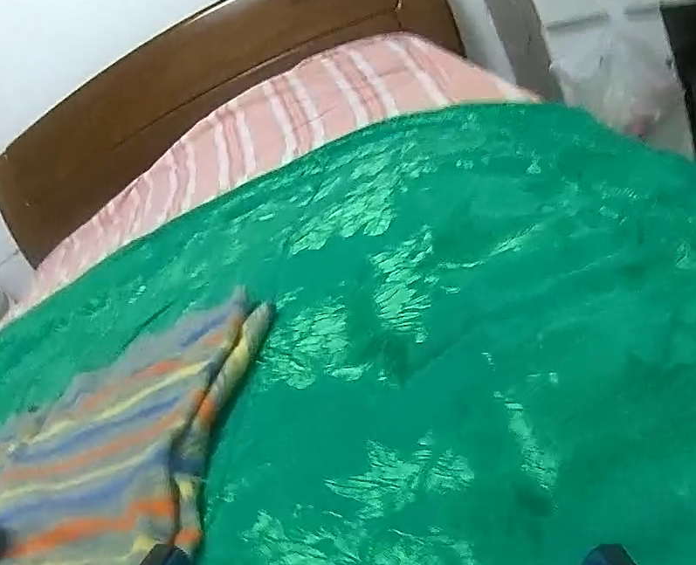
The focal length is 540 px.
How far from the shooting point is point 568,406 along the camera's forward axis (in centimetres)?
17.7

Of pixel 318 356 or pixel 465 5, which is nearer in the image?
pixel 318 356

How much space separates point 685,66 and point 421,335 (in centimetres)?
155.3

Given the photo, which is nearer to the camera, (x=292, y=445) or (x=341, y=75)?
(x=292, y=445)

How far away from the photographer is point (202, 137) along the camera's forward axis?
1.532 metres

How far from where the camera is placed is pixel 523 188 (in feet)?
1.253

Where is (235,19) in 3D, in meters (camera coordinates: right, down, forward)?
(-0.380, -0.904, 1.638)

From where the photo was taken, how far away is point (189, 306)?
50.6 cm

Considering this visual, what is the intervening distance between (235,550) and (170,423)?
0.121 meters

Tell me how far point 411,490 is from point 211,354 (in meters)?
0.200

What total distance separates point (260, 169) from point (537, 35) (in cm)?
84.6

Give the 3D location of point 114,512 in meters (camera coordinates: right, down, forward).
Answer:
(-0.120, 0.109, 0.235)

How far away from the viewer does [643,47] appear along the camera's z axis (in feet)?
4.131

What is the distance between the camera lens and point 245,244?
0.615 meters

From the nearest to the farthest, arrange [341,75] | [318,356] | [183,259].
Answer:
[318,356], [183,259], [341,75]

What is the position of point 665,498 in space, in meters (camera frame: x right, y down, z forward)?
(0.092, 0.058, 0.125)

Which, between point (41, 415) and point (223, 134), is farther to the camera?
point (223, 134)

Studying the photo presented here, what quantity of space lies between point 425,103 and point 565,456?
113.2cm

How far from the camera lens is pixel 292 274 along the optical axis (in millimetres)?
432

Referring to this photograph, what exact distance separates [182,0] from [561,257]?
6.155 ft

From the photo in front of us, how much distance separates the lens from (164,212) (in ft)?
4.529

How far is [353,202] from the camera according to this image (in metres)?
0.516

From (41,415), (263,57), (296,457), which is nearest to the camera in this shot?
(296,457)
